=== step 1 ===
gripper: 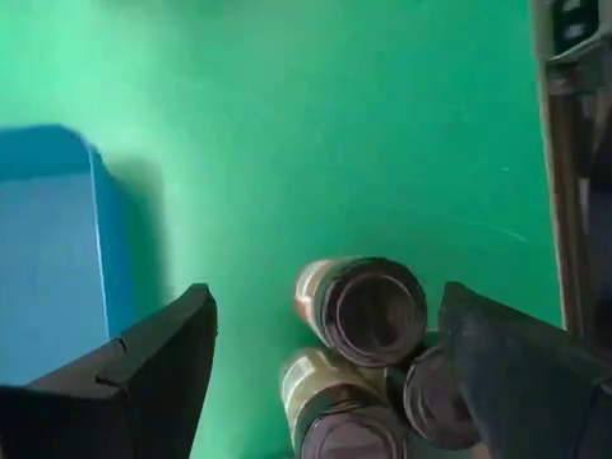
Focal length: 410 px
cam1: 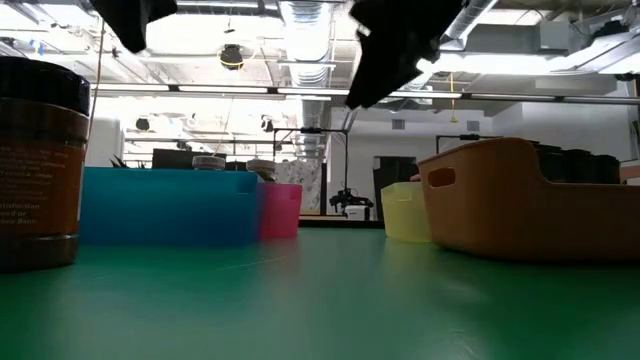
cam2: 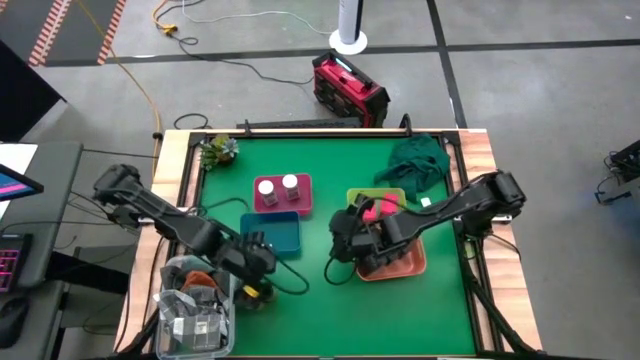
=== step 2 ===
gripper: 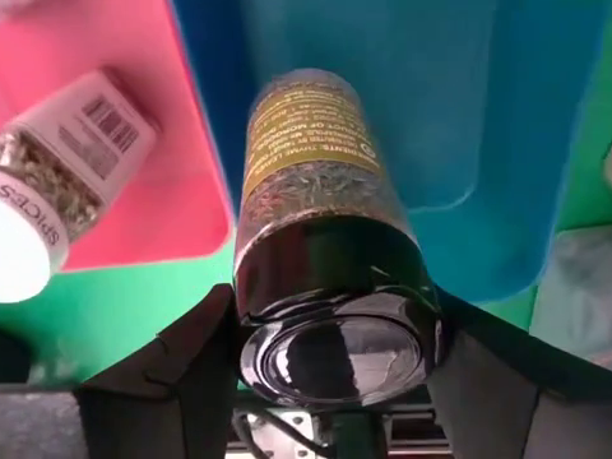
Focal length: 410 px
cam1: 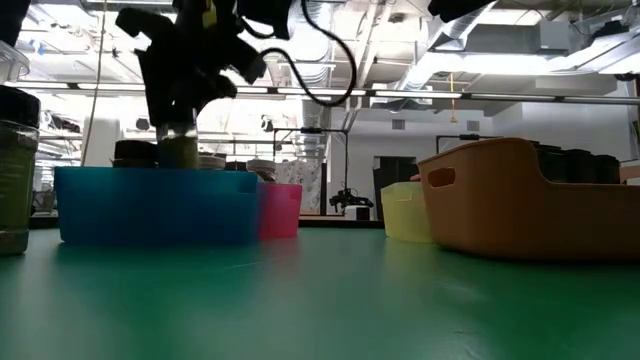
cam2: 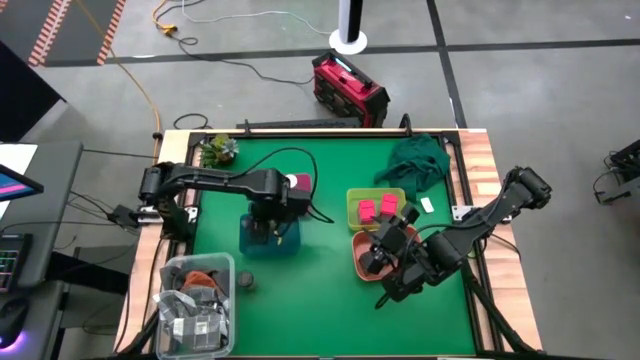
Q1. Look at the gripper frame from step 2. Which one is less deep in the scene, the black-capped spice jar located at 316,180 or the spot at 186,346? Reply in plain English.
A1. The closer one is the spot at 186,346.

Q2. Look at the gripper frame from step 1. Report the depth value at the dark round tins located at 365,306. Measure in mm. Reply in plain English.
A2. 161mm or so.

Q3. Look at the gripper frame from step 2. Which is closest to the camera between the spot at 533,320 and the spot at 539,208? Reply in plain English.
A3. Going with the spot at 539,208.

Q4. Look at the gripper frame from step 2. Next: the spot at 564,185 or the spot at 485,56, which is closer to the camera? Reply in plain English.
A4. The spot at 564,185.

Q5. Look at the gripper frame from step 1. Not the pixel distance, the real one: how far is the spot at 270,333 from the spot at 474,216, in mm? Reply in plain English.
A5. Close to 158mm.

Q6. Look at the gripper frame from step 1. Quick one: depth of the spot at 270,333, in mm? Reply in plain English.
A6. The spot at 270,333 sits about 260mm away.

